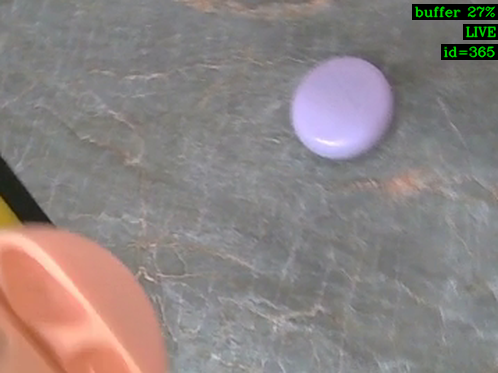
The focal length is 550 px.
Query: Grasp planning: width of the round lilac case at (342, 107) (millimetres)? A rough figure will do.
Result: ~49mm.
